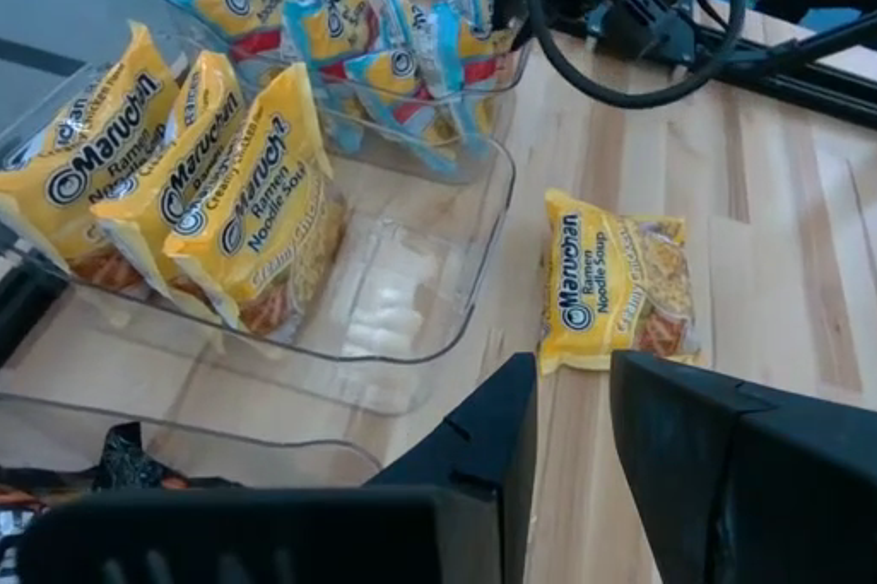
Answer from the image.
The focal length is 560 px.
- Suppose we store range-from-camera for the black noodle packet near 12,492 and the light-blue Maruchan packet near 332,23. Which gets the minimum of the two ranges, the light-blue Maruchan packet near 332,23 or the black noodle packet near 12,492?
= the black noodle packet
- If the yellow packet near 616,304 and the black noodle packet near 12,492 swapped places, would the yellow packet near 616,304 look smaller to the camera afterward?
= no
- If the picture were gradually cropped from its right side, which of the yellow packet near 616,304 or the black noodle packet near 12,492 would survive longer?
= the black noodle packet
- Which object has less sideways clearance from the picture's left border, the black noodle packet near 12,492 or the yellow packet near 616,304?
= the black noodle packet
- Discarding the one that sits lower in the picture, which of the yellow packet near 616,304 or the black noodle packet near 12,492 is kept?
= the yellow packet
